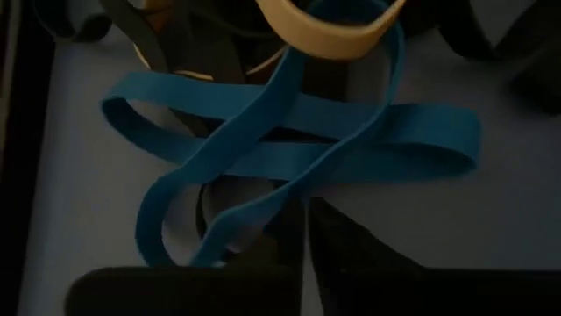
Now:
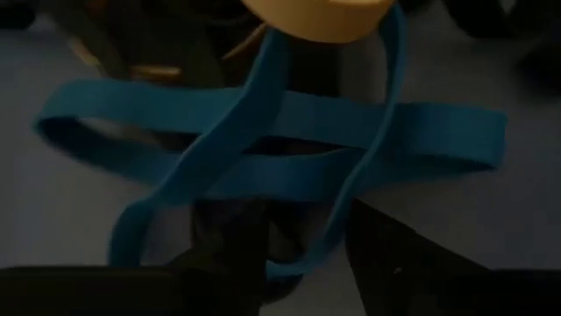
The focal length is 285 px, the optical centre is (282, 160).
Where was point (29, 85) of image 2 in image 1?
[97, 87]
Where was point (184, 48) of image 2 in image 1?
[221, 61]
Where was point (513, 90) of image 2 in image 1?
[505, 107]
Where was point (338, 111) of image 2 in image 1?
[344, 117]
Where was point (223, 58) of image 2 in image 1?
[252, 70]
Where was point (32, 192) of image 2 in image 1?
[90, 174]
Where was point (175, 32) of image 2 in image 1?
[215, 48]
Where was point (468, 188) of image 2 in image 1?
[462, 192]
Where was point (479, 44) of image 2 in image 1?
[474, 65]
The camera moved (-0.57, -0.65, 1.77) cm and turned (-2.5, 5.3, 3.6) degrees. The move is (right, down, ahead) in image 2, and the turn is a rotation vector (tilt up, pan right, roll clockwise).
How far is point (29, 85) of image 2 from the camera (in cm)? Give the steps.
Same point in image 1: (97, 87)
Lens distortion: small
With the camera's turn undone = (97, 87) rotated by (2.5, -5.3, -3.6) degrees = (49, 82)
Disparity in x = 49 − 29 = 20 px
Pixels from centre = 49 − 282 = -233 px
Depth = (focal length × move right − pixels from centre × move ahead) / disparity = (285 × (-0.57) − (-233) × 1.77) / 20 = (-162.45 − (-412.41)) / 20 = 249.96 / 20 = 12.5 cm
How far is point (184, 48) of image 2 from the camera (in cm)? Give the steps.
Same point in image 1: (221, 61)
Lens distortion: small
With the camera's turn undone = (221, 61) rotated by (2.5, -5.3, -3.6) degrees = (185, 49)
Disparity in x = 185 − 184 = 1 px, too small to triangulate
Depth by eye ≈ 9.3 cm
